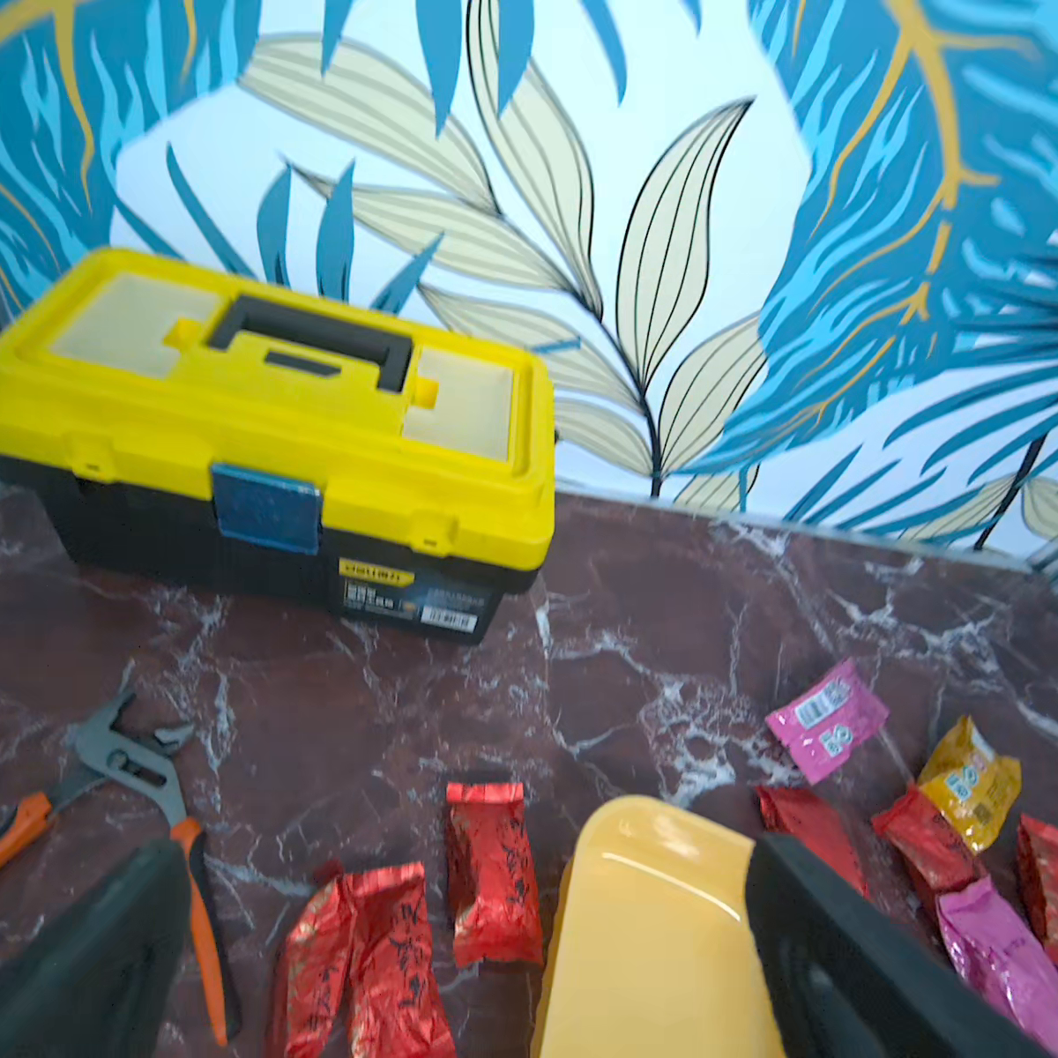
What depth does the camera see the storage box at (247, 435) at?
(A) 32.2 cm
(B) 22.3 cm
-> A
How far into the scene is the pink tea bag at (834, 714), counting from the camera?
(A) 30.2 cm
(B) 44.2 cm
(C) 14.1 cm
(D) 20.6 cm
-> B
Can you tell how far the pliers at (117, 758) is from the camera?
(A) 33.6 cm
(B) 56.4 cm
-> A
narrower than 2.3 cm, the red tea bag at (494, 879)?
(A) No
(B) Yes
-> A
